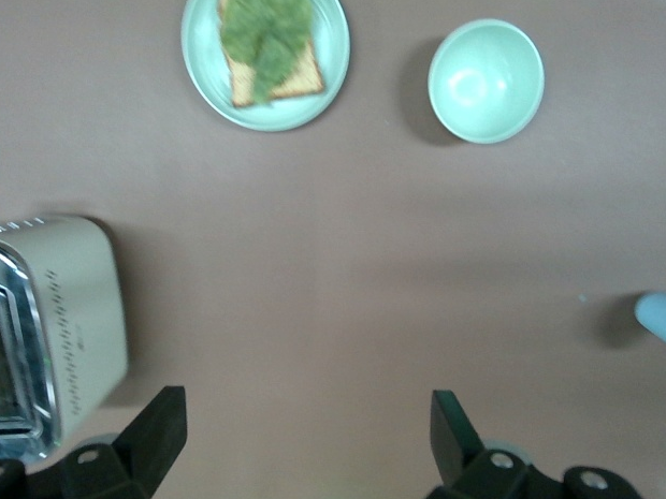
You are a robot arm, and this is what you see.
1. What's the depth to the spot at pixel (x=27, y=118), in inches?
Roughly 21.1 in.
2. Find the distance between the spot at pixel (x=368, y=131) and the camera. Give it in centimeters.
Roughly 54.8 cm.
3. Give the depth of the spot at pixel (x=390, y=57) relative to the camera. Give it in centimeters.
Roughly 53.0 cm.
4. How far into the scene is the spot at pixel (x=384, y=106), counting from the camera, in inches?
Roughly 21.3 in.
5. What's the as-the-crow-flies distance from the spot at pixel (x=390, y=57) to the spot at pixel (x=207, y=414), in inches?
Roughly 22.4 in.
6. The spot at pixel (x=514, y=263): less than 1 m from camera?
Yes.
